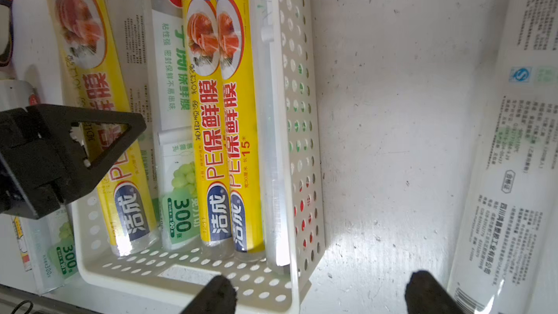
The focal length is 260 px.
Looking down the gripper's axis, how far ahead of the tips is the white basket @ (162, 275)? Measure in cm. Format: JSON
=> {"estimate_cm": 10.9}
lateral delta fingertips to the white basket
Measure in cm. Format: JSON Positive means left.
=> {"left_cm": 14.5}
